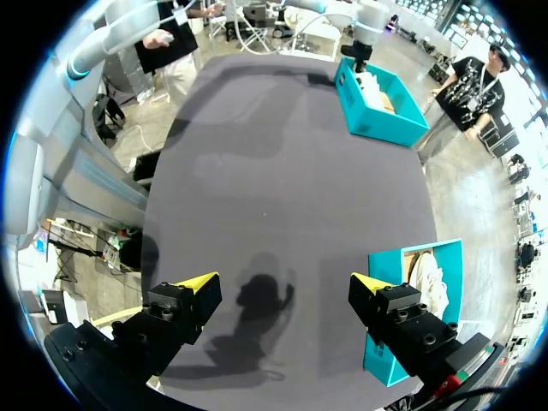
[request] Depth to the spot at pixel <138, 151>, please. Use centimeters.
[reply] 127.2cm.
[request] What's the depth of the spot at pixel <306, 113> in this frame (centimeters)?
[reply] 57.1cm.
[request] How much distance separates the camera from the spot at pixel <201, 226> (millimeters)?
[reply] 430mm.
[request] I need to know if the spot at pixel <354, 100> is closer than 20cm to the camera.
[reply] No.
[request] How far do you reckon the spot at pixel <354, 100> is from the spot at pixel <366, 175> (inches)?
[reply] 10.6in.
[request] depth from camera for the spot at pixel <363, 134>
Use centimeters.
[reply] 56.3cm.
